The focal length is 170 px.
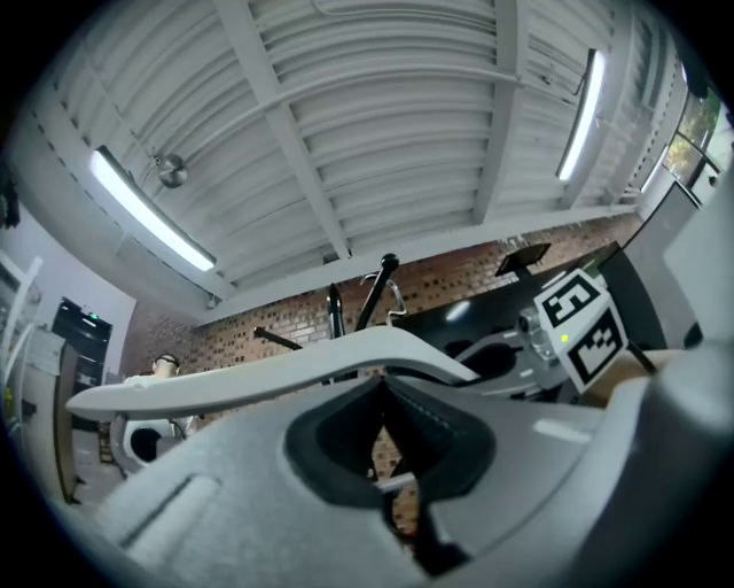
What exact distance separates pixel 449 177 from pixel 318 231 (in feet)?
4.06

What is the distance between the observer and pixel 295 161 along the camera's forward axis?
840mm

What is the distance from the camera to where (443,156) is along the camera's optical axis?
107.6 cm

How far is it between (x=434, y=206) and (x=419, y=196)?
0.20m

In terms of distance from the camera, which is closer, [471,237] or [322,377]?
[322,377]

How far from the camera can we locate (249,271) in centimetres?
168.6

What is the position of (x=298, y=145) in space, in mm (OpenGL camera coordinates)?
(-423, 847, -781)

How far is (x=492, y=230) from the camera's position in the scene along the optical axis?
148.8 cm

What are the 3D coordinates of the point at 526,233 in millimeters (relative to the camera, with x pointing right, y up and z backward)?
(1615, 605, -1399)

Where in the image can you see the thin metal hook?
(396,293)

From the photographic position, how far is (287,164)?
3.138 feet

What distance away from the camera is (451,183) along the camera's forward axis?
4.210 feet

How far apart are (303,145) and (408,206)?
96.8 centimetres

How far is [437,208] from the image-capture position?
1498 millimetres

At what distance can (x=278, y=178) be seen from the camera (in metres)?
1.02

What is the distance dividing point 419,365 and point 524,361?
0.12 m

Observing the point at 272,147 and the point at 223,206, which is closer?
the point at 272,147

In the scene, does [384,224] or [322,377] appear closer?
[322,377]
